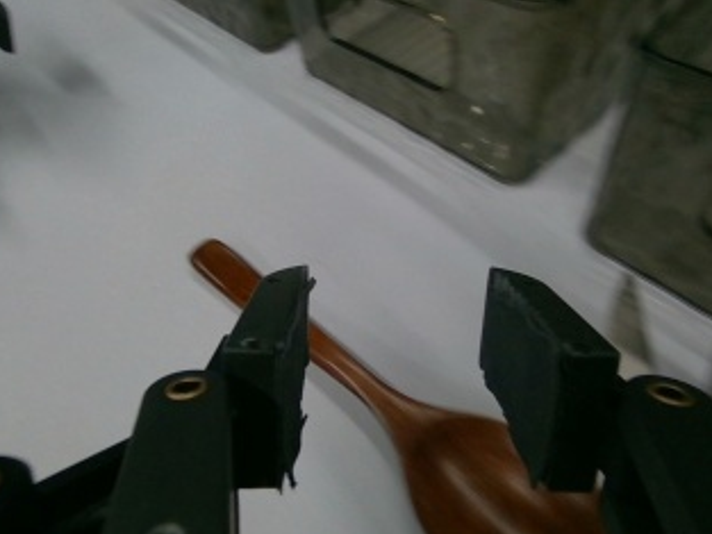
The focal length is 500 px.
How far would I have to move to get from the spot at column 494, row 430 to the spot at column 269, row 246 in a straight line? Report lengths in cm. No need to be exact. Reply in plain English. Roughly 12cm in a straight line.
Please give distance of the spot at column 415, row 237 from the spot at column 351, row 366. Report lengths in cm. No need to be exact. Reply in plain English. My estimate is 6cm.
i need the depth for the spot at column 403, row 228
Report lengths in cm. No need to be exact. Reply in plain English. The spot at column 403, row 228 sits about 20cm away.
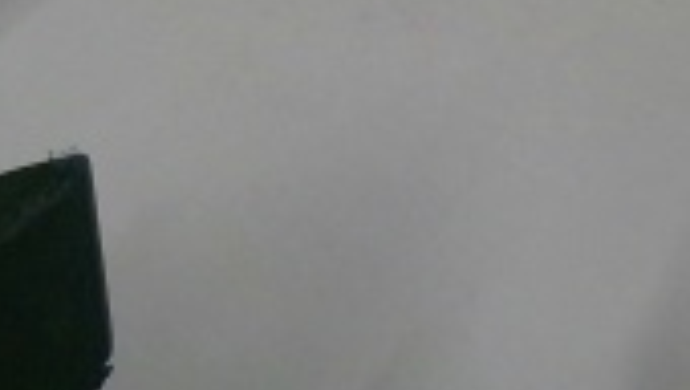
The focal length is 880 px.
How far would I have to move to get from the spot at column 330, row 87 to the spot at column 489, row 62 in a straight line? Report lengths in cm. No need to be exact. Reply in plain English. Roughly 3cm in a straight line.
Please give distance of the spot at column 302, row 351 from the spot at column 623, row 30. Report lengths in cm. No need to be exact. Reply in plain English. My estimate is 10cm.
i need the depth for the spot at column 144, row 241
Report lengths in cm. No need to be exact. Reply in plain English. The spot at column 144, row 241 sits about 16cm away.
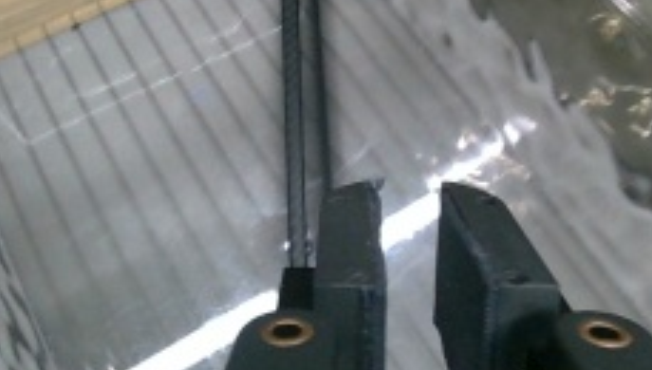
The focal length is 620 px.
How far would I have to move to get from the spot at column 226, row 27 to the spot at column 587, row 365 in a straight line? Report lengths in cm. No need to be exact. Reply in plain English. Roughly 19cm in a straight line.
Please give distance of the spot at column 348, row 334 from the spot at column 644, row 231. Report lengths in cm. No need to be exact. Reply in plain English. My estimate is 12cm.
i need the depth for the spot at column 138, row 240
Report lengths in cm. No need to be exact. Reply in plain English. The spot at column 138, row 240 sits about 19cm away.
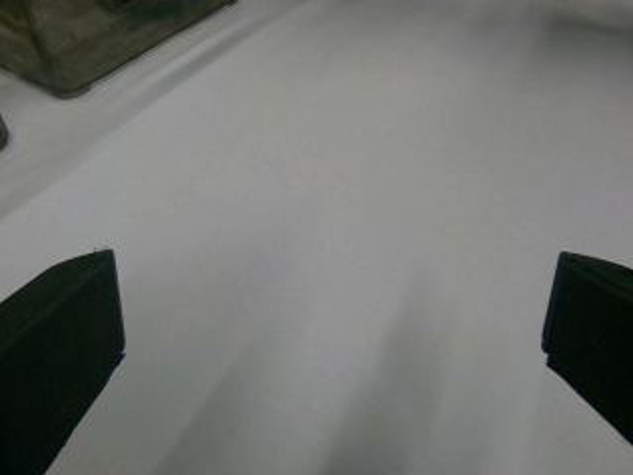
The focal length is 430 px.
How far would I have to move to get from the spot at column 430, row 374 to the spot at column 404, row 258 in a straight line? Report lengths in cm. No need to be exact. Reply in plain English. Roughly 5cm in a straight line.
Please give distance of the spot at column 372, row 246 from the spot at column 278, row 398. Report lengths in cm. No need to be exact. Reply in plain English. My estimate is 7cm.
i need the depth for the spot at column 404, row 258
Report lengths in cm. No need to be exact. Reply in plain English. The spot at column 404, row 258 sits about 17cm away.
